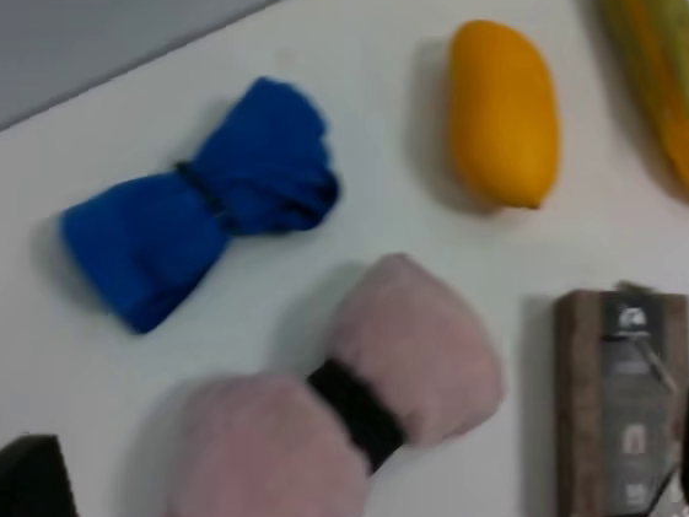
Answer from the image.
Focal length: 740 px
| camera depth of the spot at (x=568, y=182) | 18.3 inches. |
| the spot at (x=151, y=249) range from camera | 15.3 inches. |
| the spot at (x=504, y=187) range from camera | 16.3 inches. |
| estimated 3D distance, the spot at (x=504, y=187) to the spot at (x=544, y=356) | 4.0 inches. |
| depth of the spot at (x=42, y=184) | 17.3 inches. |
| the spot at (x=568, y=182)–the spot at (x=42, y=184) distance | 12.4 inches. |
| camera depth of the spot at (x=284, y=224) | 16.5 inches. |
